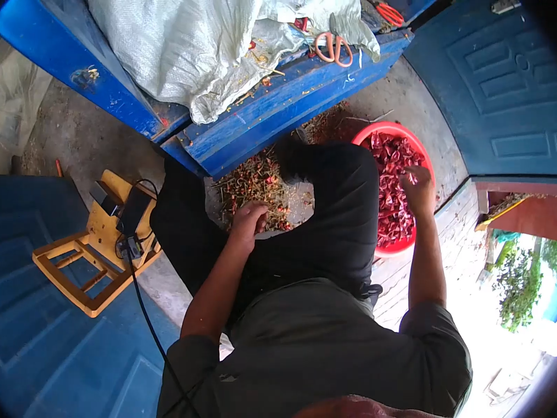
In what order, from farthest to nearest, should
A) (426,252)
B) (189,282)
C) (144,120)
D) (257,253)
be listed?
(257,253)
(189,282)
(426,252)
(144,120)

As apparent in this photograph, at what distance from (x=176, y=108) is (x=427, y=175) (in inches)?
22.61

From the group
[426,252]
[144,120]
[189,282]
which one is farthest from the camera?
[189,282]

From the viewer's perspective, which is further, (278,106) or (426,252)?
(278,106)

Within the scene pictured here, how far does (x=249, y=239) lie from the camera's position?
468 millimetres

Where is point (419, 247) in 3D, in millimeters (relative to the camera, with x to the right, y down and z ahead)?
(316, 86, 397)

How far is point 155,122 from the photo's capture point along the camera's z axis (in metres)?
0.29

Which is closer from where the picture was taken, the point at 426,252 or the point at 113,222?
the point at 426,252

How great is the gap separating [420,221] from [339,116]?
795mm

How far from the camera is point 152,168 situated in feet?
3.02

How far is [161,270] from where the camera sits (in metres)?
0.92

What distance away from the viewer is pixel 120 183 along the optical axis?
1.818 feet

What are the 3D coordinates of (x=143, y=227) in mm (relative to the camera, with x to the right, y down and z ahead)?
(-427, 59, 581)

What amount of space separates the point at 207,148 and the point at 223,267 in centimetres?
25.5

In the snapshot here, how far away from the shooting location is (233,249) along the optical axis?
0.44 metres

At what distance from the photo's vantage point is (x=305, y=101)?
0.54 m

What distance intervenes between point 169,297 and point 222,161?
0.80 metres

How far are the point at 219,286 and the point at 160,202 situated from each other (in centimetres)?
31.1

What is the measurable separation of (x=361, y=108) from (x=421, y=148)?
0.41m

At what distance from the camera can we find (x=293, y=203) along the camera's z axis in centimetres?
99.9

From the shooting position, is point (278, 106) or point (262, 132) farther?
point (262, 132)

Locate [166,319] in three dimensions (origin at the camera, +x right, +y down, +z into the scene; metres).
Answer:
(-0.560, 0.570, 0.878)

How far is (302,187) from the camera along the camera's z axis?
39.31 inches
